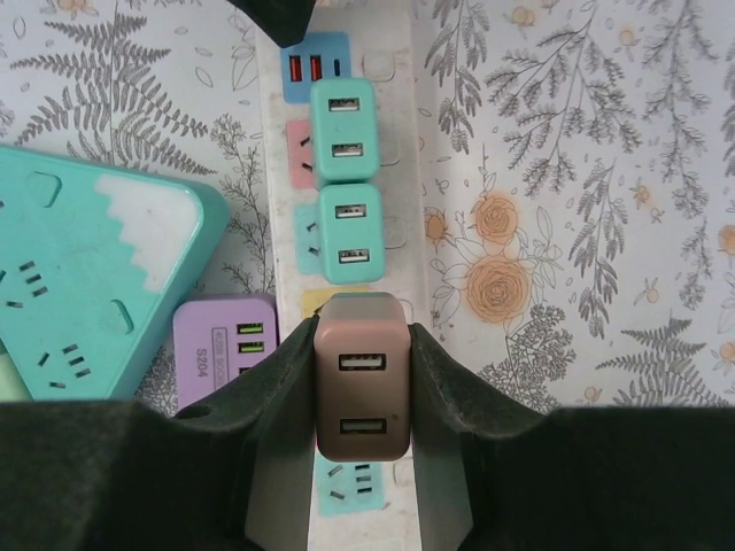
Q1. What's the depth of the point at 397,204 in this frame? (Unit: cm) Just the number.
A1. 22.9

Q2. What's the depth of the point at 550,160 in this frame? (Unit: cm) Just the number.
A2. 27.2

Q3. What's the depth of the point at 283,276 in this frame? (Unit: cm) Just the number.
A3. 22.3

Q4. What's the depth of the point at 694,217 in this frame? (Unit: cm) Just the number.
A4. 28.7

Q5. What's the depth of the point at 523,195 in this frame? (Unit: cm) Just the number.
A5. 27.0

